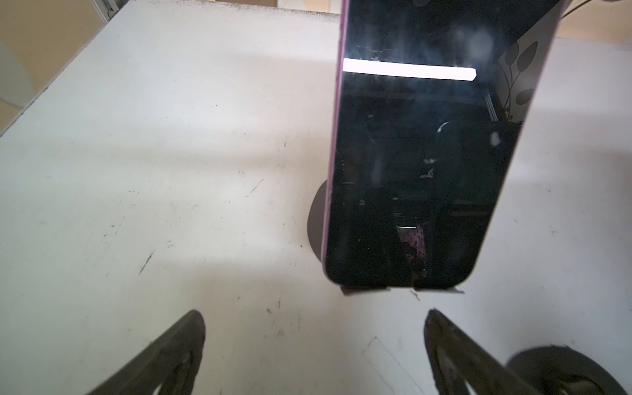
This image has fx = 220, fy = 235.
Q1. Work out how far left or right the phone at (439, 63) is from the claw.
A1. Right by 1.7 inches

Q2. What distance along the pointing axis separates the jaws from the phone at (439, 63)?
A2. Roughly 0.9 inches

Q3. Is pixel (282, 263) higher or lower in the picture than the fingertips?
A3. Higher

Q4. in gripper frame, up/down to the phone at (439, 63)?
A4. Up by 3.6 inches

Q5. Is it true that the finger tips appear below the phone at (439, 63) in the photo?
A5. Yes

